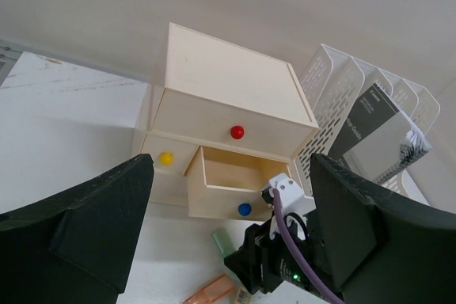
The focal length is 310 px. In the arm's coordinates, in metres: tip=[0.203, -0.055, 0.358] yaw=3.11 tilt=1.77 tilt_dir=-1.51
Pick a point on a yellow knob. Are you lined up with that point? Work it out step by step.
Yellow knob: pixel (165, 159)
Going straight down, the gripper lands: below the image
Gap right in the image ≈ -0.008 m
Gap up in the image ≈ 0.210 m
Image right, in the arm's axes = (cos(yaw), sin(yaw)) = (cos(3.11), sin(3.11)) = (-1.000, 0.032)
Image up, in the arm's axes = (-sin(yaw), cos(yaw)) = (-0.032, -1.000)
Move = gap right · image right + gap up · image up = -0.008 · (-1.000, 0.032) + 0.210 · (-0.032, -1.000) = (0.001, -0.210) m
Goal = tip + move = (0.203, -0.055) + (0.001, -0.210) = (0.204, -0.265) m
Length of the move = √(0.001² + (-0.210)²) = 0.210 m
Lined up (within 0.02 m)? 0.210 ≥ 0.02, so no
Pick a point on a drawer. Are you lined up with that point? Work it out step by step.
Drawer: pixel (157, 146)
Going straight down, the gripper lands: below the image
Gap right in the image ≈ -0.025 m
Gap up in the image ≈ 0.213 m
Image right, in the arm's axes = (cos(yaw), sin(yaw)) = (cos(3.11), sin(3.11)) = (-1.000, 0.032)
Image up, in the arm's axes = (-sin(yaw), cos(yaw)) = (-0.032, -1.000)
Move = gap right · image right + gap up · image up = -0.025 · (-1.000, 0.032) + 0.213 · (-0.032, -1.000) = (0.018, -0.214) m
Goal = tip + move = (0.203, -0.055) + (0.018, -0.214) = (0.221, -0.269) m
Length of the move = √(0.018² + (-0.214)²) = 0.215 m
Lined up (within 0.02 m)? 0.215 ≥ 0.02, so no
